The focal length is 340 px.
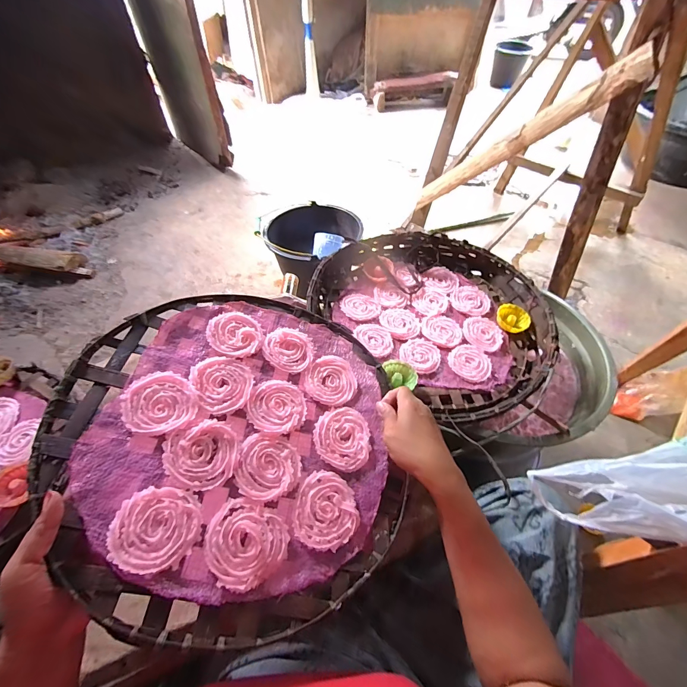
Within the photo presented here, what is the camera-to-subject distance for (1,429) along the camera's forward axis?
558 millimetres

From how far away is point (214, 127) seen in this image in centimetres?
168.8

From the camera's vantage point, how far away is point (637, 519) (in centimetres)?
30.7

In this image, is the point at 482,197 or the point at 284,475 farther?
the point at 482,197

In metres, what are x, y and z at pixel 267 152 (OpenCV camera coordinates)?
(-0.462, -1.164, 2.077)

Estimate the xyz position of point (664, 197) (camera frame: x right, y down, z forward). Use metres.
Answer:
(1.451, -0.662, 1.539)

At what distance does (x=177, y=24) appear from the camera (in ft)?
4.690

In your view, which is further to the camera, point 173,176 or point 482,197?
point 173,176

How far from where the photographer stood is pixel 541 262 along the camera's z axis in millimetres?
1350

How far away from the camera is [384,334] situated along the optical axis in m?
0.630

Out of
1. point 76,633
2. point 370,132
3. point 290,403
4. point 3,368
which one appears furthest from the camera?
point 370,132

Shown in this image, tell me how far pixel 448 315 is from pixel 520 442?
0.264 metres

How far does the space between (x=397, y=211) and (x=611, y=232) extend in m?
0.915

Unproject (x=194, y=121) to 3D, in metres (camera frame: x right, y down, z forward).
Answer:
(-0.798, -1.190, 1.827)

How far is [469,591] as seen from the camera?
1.137ft

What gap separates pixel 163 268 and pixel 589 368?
1.431 metres

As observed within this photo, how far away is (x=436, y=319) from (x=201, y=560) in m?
0.532

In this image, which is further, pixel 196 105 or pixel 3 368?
pixel 196 105

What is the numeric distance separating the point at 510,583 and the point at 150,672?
436 mm

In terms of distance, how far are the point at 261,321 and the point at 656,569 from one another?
56.7 centimetres

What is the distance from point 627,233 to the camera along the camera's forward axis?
1.444 m

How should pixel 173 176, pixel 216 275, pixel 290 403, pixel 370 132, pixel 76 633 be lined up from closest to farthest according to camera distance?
pixel 76 633 < pixel 290 403 < pixel 216 275 < pixel 173 176 < pixel 370 132

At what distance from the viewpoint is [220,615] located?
0.993 feet
